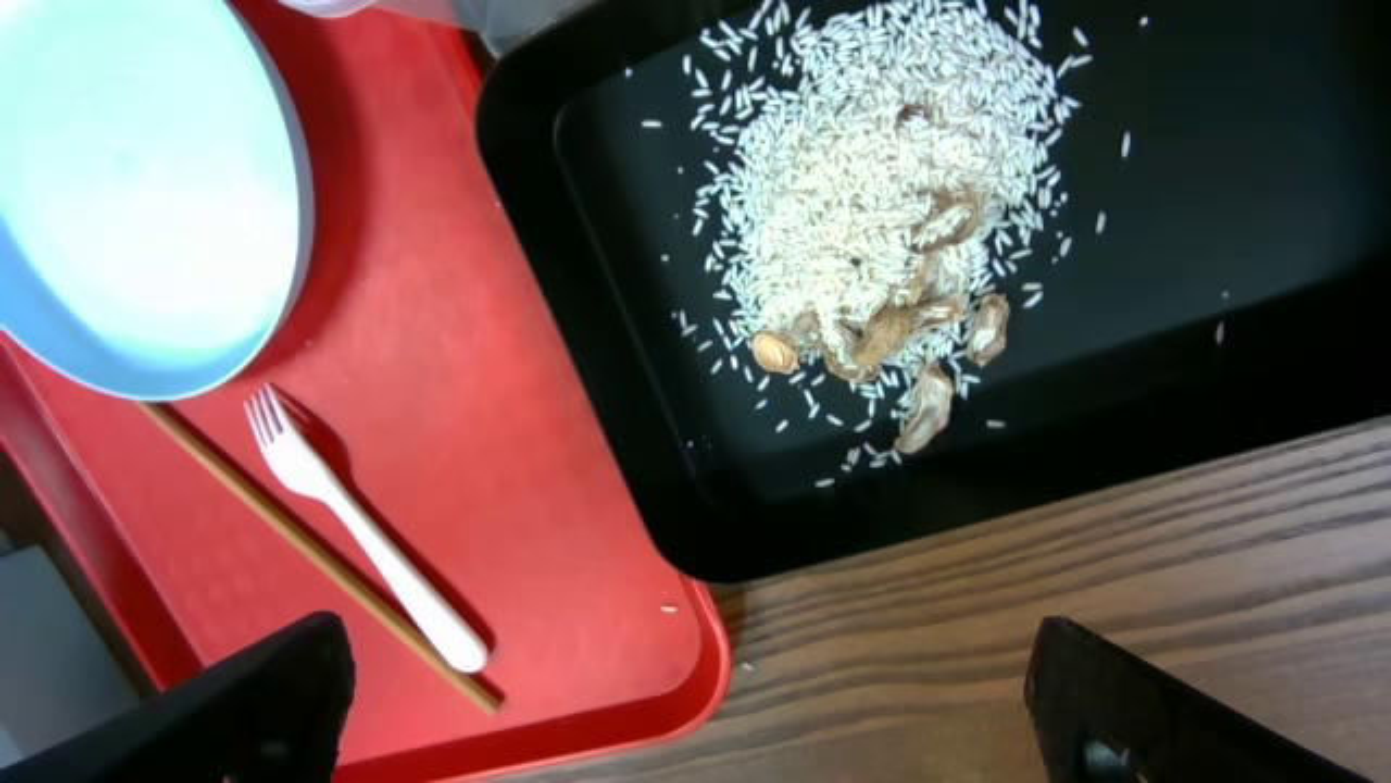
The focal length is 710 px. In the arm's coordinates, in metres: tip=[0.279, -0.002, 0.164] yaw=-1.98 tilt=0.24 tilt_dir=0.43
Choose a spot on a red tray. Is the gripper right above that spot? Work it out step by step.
Red tray: at (418, 349)
Spot straight below the gripper: (774, 362)
Offset right in the image ≈ -0.144 m
Offset up in the image ≈ -0.002 m
Image right, in the arm's axes = (cos(yaw), sin(yaw)) = (cos(-1.98), sin(-1.98)) = (-0.398, -0.917)
Image up, in the arm's axes = (-sin(yaw), cos(yaw)) = (0.917, -0.398)
Move = offset right × image right + offset up × image up = -0.144 × (-0.398, -0.917) + (-0.002) × (0.917, -0.398) = (0.055, 0.133) m
Goal = tip + move = (0.279, -0.002) + (0.055, 0.133) = (0.334, 0.131) m
Length of the move = √(0.055² + 0.133²) = 0.144 m
Lined up (within 0.02 m)? 0.144 ≥ 0.02, so no
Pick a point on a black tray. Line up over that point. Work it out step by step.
Black tray: at (1244, 246)
Spot straight below the gripper: (774, 362)
Offset right in the image ≈ 0.144 m
Offset up in the image ≈ 0.044 m
Image right, in the arm's axes = (cos(yaw), sin(yaw)) = (cos(-1.98), sin(-1.98)) = (-0.398, -0.917)
Image up, in the arm's axes = (-sin(yaw), cos(yaw)) = (0.917, -0.398)
Move = offset right × image right + offset up × image up = 0.144 × (-0.398, -0.917) + 0.044 × (0.917, -0.398) = (-0.017, -0.150) m
Goal = tip + move = (0.279, -0.002) + (-0.017, -0.150) = (0.262, -0.152) m
Length of the move = √((-0.017)² + (-0.150)²) = 0.151 m
Lined up before the move (within 0.02 m)? 0.151 ≥ 0.02, so no
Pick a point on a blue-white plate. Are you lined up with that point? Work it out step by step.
Blue-white plate: at (157, 194)
Spot straight below the gripper: (774, 362)
Offset right in the image ≈ -0.256 m
Offset up in the image ≈ 0.059 m
Image right, in the arm's axes = (cos(yaw), sin(yaw)) = (cos(-1.98), sin(-1.98)) = (-0.398, -0.917)
Image up, in the arm's axes = (-sin(yaw), cos(yaw)) = (0.917, -0.398)
Move = offset right × image right + offset up × image up = -0.256 × (-0.398, -0.917) + 0.059 × (0.917, -0.398) = (0.156, 0.211) m
Goal = tip + move = (0.279, -0.002) + (0.156, 0.211) = (0.435, 0.209) m
Length of the move = √(0.156² + 0.211²) = 0.262 m
Lined up (within 0.02 m)? 0.262 ≥ 0.02, so no
